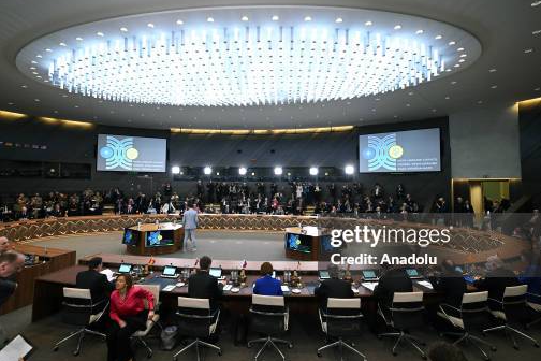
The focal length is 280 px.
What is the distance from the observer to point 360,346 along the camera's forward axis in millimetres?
4176

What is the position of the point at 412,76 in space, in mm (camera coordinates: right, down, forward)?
(4118, -3019, 8358)

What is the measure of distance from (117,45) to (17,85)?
5.85 metres

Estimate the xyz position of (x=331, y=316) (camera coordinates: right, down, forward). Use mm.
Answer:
(781, 1757, 3789)

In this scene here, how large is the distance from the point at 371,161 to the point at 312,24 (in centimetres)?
1140

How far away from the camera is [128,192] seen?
17020mm

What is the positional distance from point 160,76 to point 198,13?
3288mm

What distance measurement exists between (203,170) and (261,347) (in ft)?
49.4

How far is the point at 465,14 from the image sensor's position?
5.59 meters

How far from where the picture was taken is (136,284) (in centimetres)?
459

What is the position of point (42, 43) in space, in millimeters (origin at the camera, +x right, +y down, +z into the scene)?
(-5317, -3192, 6315)

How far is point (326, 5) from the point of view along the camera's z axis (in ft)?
17.2

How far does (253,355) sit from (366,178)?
14.0m

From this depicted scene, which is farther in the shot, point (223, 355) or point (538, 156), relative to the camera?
point (538, 156)

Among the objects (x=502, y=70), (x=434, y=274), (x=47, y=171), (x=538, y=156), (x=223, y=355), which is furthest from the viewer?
(x=47, y=171)

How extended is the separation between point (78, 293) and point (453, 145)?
15.3 metres

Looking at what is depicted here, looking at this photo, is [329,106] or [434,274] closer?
[434,274]

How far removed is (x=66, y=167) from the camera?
51.1ft

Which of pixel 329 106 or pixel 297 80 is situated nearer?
pixel 297 80

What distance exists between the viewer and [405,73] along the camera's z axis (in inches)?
319

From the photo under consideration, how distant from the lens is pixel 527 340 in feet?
14.4

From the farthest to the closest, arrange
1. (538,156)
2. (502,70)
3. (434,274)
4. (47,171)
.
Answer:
1. (47,171)
2. (538,156)
3. (502,70)
4. (434,274)

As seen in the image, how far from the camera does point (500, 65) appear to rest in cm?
795
